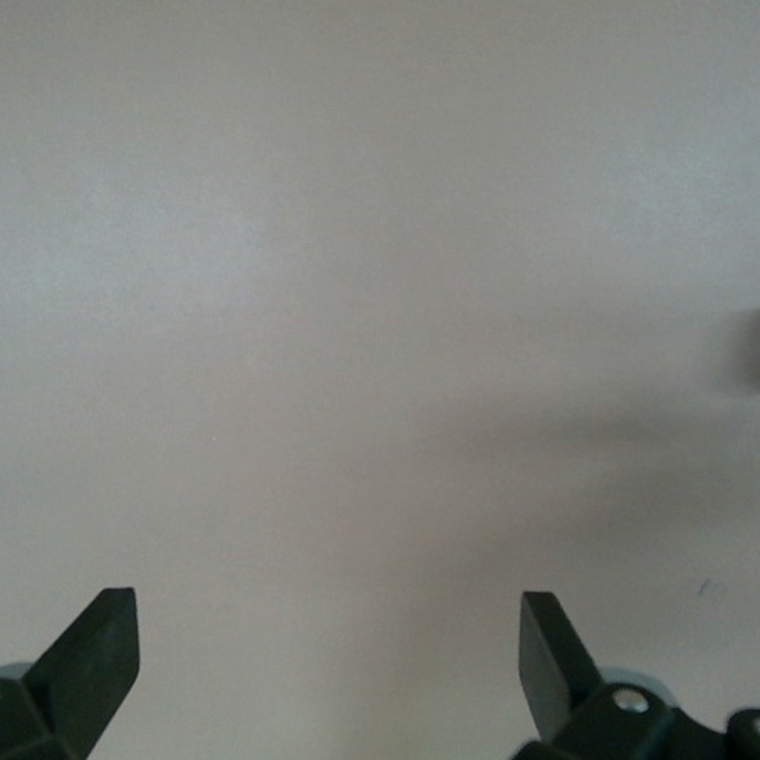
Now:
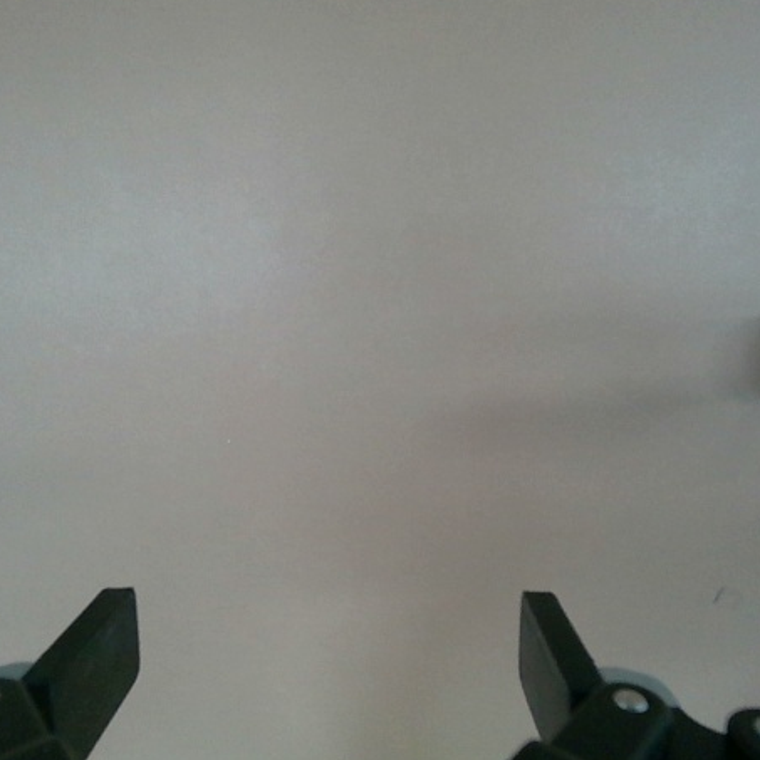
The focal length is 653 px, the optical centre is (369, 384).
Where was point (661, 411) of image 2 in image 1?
[647, 406]
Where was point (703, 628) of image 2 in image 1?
[690, 622]
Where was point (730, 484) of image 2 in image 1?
[715, 477]
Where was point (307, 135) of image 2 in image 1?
[291, 130]
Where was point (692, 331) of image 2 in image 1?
[676, 325]
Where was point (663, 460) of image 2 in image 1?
[649, 454]
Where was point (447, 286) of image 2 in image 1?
[432, 281]
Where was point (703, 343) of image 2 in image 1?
[688, 337]
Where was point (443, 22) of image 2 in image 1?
[427, 17]
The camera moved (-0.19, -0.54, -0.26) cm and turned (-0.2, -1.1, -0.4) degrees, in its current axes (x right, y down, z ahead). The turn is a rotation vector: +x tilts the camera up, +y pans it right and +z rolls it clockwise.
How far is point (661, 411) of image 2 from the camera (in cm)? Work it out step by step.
Same point in image 1: (647, 406)
Lens distortion: small
Corrected for the turn = (647, 406) rotated by (0.2, 1.1, 0.4) degrees = (662, 406)
Parallax in y = 406 − 411 = -5 px, too small to triangulate
Estimated depth ≈ 59.9 cm
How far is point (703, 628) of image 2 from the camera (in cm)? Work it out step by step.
Same point in image 1: (690, 622)
Lens distortion: small
Corrected for the turn = (690, 622) rotated by (0.2, 1.1, 0.4) degrees = (704, 624)
Parallax in y = 624 − 628 = -4 px, too small to triangulate
Estimated depth ≈ 63.3 cm
